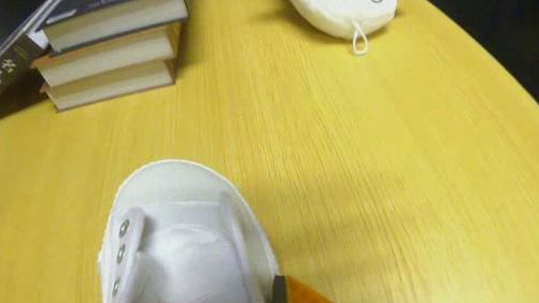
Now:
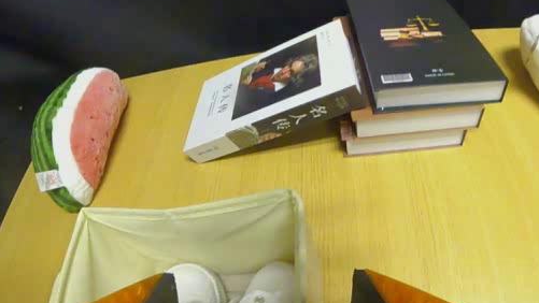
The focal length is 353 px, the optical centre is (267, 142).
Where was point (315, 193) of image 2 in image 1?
[19, 151]
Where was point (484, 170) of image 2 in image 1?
[191, 107]
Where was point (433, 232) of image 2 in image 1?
[104, 181]
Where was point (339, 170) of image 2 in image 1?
[45, 127]
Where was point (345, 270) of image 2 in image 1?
[17, 224]
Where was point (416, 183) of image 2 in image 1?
[107, 129]
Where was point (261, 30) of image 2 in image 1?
hidden
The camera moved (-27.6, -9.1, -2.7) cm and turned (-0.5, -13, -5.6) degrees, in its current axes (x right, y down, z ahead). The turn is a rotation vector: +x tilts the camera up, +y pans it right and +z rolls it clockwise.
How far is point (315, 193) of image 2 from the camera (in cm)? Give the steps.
In image 1: (19, 151)
Lens distortion: too large to triangulate
Depth by eye ≈ 44.0 cm
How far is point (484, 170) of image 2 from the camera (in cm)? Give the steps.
In image 1: (191, 107)
Lens distortion: too large to triangulate
Depth by eye ≈ 40.0 cm
